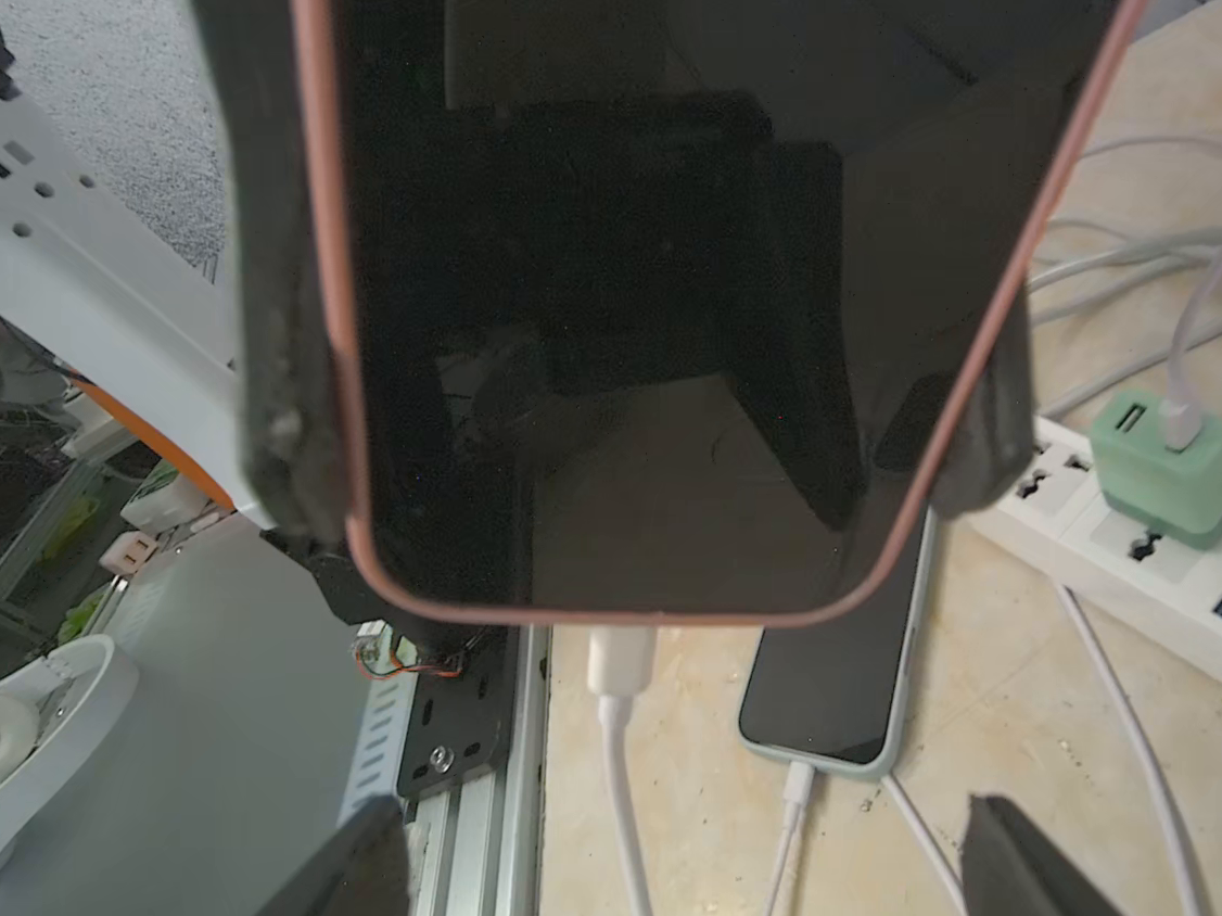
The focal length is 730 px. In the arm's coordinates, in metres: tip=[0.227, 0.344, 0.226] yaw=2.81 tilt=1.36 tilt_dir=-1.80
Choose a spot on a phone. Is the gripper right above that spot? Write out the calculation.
Phone: at (822, 711)
Where the gripper would land: below the picture
Offset right in the picture ≈ -0.040 m
Offset up in the picture ≈ 0.115 m
Picture right, in the arm's axes = (cos(yaw), sin(yaw)) = (cos(2.81), sin(2.81)) = (-0.946, 0.326)
Picture up, in the arm's axes = (-sin(yaw), cos(yaw)) = (-0.326, -0.946)
Move = offset right * picture right + offset up * picture up = -0.040 * (-0.946, 0.326) + 0.115 * (-0.326, -0.946) = (0.000, -0.122) m
New position = tip + move = (0.227, 0.344) + (0.000, -0.122) = (0.227, 0.222) m
Length of the move = sqrt(0.000^2 + (-0.122)^2) = 0.122 m
Lined up (within 0.02 m)? 0.122 >= 0.02, so no
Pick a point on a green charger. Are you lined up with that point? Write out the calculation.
Green charger: at (1175, 490)
Where the gripper would land: below the picture
Offset right in the picture ≈ 0.108 m
Offset up in the picture ≈ 0.127 m
Picture right, in the arm's axes = (cos(yaw), sin(yaw)) = (cos(2.81), sin(2.81)) = (-0.946, 0.326)
Picture up, in the arm's axes = (-sin(yaw), cos(yaw)) = (-0.326, -0.946)
Move = offset right * picture right + offset up * picture up = 0.108 * (-0.946, 0.326) + 0.127 * (-0.326, -0.946) = (-0.144, -0.085) m
New position = tip + move = (0.227, 0.344) + (-0.144, -0.085) = (0.083, 0.259) m
Length of the move = sqrt((-0.144)^2 + (-0.085)^2) = 0.167 m
Lined up (within 0.02 m)? 0.167 >= 0.02, so no
